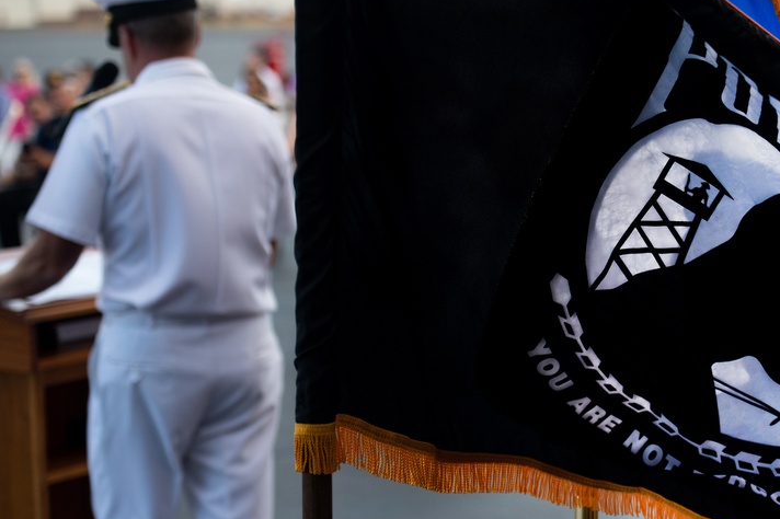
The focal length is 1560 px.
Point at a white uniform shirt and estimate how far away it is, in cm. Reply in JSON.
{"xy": [174, 194], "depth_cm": 353.4}
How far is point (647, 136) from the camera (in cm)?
247.8
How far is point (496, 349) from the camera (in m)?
2.541
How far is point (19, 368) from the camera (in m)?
3.895
